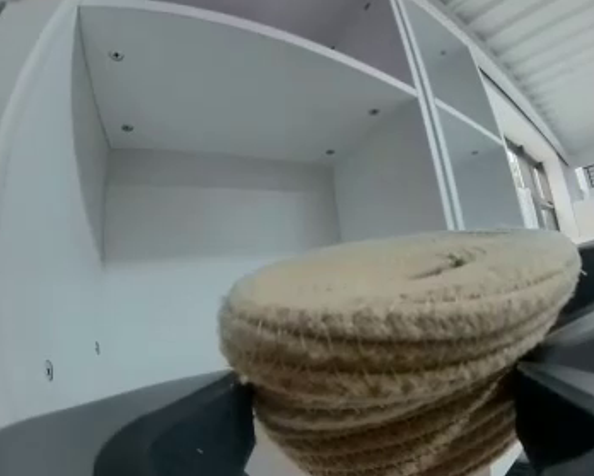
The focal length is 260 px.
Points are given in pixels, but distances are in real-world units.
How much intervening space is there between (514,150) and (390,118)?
126.61 inches

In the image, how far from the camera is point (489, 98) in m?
0.44

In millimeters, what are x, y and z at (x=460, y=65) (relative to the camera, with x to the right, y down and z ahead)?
(373, -457, 495)

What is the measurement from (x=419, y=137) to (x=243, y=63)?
9.05 inches

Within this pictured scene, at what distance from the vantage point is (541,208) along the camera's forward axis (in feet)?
7.50

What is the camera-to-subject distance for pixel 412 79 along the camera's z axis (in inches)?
12.29

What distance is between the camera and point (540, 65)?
4.493 feet

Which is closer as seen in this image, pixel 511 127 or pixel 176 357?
pixel 176 357

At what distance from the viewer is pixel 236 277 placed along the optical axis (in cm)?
41.4

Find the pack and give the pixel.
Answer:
(395, 335)

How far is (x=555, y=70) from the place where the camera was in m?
1.35

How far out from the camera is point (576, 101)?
161.4 cm

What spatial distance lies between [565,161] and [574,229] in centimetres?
142.5

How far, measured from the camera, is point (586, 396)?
0.110 feet

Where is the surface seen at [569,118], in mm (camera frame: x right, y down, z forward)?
(3312, -1706, 1916)

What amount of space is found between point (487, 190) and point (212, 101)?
53.6cm

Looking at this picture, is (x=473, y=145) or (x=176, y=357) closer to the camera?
(x=176, y=357)

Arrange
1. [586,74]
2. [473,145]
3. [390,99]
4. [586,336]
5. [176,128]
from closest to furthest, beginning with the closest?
1. [586,336]
2. [390,99]
3. [176,128]
4. [473,145]
5. [586,74]
